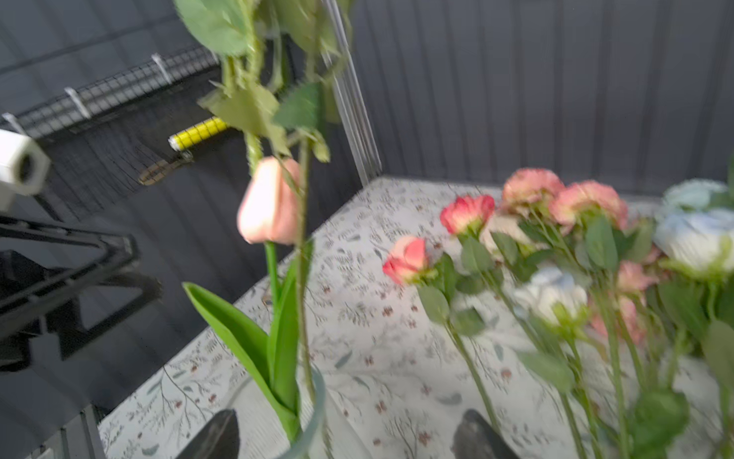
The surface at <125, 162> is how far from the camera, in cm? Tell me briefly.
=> From the lens, the surface at <125, 162> is about 49.6 cm away.
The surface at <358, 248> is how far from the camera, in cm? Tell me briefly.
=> From the lens, the surface at <358, 248> is about 63.4 cm away.
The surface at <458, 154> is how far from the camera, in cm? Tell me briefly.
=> From the lens, the surface at <458, 154> is about 72.7 cm away.
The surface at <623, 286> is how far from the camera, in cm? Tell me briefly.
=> From the lens, the surface at <623, 286> is about 35.2 cm away.
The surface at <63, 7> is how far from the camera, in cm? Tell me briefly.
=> From the lens, the surface at <63, 7> is about 43.2 cm away.
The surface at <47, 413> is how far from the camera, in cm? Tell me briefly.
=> From the lens, the surface at <47, 413> is about 48.4 cm away.
